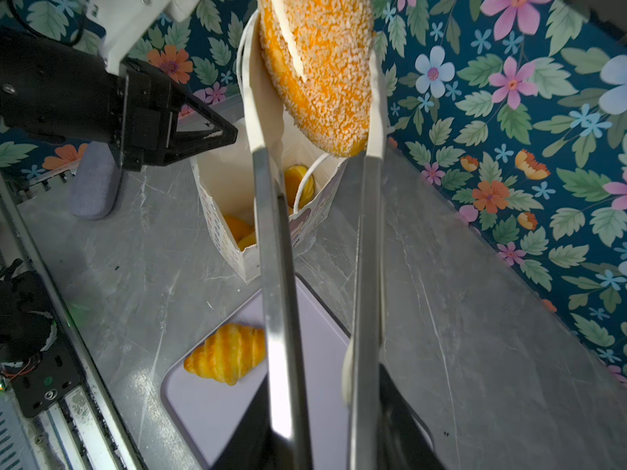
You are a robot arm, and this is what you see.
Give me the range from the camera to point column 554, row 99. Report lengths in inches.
15.3 in
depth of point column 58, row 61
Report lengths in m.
0.169 m
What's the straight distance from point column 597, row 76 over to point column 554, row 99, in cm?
5.2 cm
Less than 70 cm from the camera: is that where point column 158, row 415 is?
yep
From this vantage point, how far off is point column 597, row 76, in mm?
340 mm
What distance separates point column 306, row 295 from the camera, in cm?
49.8 cm
